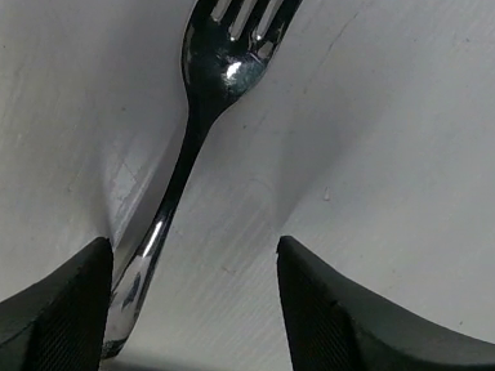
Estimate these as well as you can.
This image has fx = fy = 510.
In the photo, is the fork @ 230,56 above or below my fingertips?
above
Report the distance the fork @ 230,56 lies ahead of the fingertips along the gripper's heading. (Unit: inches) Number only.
0.8
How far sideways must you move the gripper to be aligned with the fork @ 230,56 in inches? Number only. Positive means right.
0.3
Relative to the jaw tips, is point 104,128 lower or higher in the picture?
higher
